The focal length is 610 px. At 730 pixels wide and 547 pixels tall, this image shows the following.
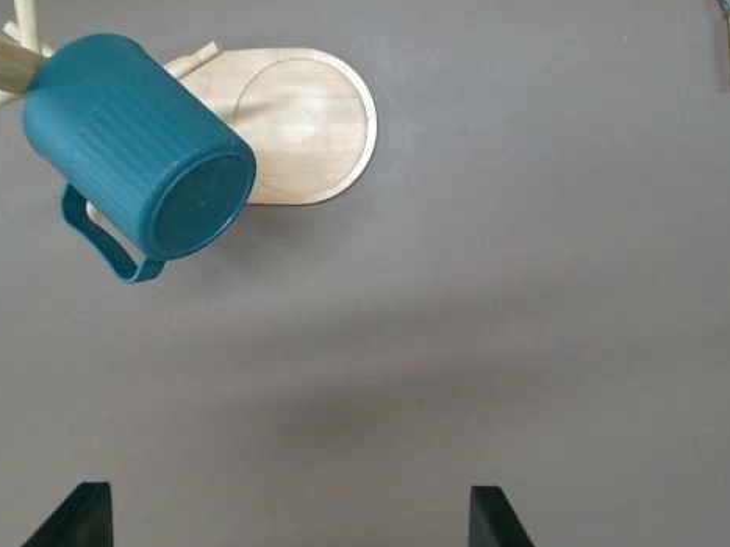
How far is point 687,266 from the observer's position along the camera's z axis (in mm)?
554

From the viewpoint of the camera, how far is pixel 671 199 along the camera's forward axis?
0.547m

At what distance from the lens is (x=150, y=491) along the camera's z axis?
22.61 inches

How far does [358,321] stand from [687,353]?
299 millimetres

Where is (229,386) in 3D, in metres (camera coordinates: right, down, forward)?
(-0.128, 0.106, 0.563)

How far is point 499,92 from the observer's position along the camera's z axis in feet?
1.753

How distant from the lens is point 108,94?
0.280 metres

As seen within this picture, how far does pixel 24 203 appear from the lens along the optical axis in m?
0.541

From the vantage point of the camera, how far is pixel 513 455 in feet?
1.881

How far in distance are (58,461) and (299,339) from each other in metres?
0.266

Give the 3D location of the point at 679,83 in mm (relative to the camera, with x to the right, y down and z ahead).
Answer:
(271, -165, 535)

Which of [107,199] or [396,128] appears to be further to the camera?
[396,128]

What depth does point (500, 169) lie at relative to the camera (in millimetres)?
542

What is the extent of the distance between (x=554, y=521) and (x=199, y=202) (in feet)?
1.542

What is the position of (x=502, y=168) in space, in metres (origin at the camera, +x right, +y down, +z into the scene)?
(0.121, -0.093, 0.542)

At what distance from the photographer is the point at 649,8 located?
52.7cm

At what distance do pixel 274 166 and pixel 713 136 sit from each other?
1.263ft

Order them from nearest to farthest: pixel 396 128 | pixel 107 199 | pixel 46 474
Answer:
pixel 107 199
pixel 396 128
pixel 46 474

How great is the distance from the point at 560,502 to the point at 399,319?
23.2 centimetres

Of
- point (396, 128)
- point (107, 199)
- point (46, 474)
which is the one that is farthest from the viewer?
point (46, 474)

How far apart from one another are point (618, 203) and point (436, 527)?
34.3cm

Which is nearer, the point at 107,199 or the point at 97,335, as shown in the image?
the point at 107,199
